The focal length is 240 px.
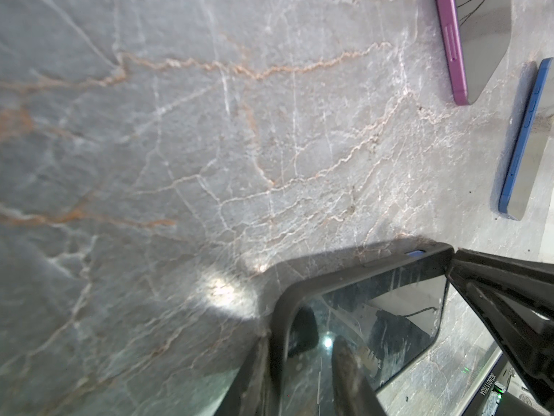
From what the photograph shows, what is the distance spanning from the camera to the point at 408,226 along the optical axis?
142mm

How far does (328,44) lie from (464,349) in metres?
0.316

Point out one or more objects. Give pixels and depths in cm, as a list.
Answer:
- blue-edged phone (529, 142): 21.9 cm
- purple-edged phone (451, 43): 12.5 cm

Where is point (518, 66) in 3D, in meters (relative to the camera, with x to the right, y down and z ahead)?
(0.210, -0.115, 0.194)

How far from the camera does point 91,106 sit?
5.9 cm

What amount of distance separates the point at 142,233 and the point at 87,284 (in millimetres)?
16

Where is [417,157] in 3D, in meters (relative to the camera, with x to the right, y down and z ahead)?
(0.082, -0.027, 0.135)

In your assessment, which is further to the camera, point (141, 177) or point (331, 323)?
point (331, 323)

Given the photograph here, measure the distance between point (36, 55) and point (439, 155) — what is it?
0.179m

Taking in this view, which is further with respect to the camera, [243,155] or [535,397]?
[535,397]

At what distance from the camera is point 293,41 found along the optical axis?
0.269 ft

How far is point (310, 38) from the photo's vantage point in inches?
3.35

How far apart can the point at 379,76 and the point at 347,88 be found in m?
0.022

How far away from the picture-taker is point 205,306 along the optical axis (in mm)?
83

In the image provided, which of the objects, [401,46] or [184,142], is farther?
[401,46]

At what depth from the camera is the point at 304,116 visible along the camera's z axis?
0.090 m

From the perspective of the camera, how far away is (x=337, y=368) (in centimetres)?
7.6

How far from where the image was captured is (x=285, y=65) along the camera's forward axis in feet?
0.268
